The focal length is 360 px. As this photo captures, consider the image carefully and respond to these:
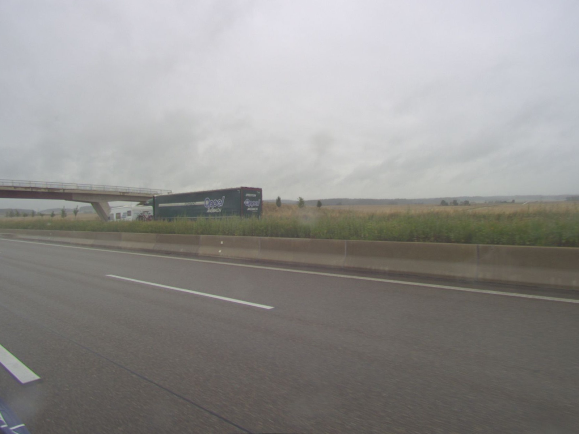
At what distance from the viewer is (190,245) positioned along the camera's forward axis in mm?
15488

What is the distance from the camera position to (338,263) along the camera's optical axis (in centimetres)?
1081

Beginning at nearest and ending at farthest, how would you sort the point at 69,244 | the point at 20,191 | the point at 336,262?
the point at 336,262 → the point at 69,244 → the point at 20,191

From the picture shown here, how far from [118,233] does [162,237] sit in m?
5.10

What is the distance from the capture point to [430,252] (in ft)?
30.7

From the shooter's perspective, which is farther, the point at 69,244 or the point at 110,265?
the point at 69,244

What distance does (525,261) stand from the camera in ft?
26.4

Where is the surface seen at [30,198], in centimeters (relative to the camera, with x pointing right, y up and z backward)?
(-4510, 312, -6088)

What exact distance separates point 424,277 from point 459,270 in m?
0.83

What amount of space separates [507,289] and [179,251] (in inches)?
486

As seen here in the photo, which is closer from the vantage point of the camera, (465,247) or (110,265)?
(465,247)

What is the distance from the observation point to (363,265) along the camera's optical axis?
1028 centimetres

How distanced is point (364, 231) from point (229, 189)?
2140 centimetres

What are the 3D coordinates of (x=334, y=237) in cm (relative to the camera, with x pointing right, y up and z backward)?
(141, -63, -1147)

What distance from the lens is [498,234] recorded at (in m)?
8.79

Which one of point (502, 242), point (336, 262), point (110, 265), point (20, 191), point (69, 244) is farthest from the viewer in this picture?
point (20, 191)

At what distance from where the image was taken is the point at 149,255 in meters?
15.3

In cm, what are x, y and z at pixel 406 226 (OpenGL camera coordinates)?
(330, -26, -1033)

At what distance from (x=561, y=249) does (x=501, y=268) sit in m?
1.17

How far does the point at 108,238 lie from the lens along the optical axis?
808 inches

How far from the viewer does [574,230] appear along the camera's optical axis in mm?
8034

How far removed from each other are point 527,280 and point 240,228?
9.34 meters

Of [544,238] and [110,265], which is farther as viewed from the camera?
[110,265]
